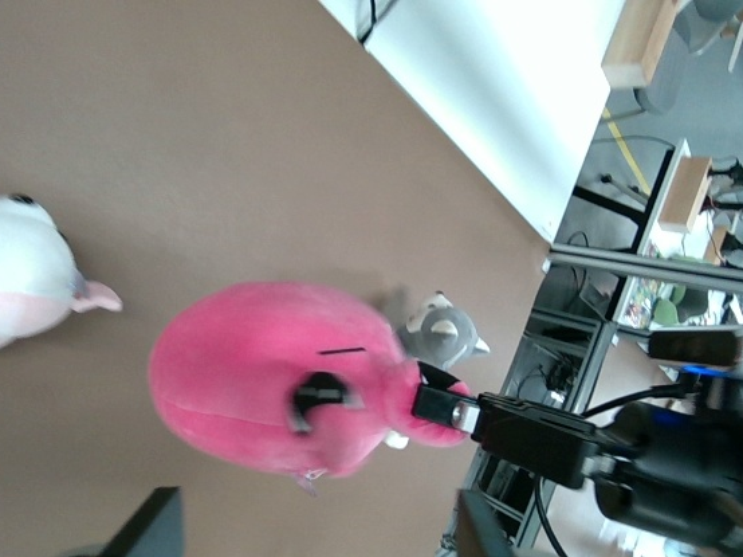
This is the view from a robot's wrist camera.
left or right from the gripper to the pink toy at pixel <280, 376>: left
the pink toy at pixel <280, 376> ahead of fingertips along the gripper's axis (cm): 19.2
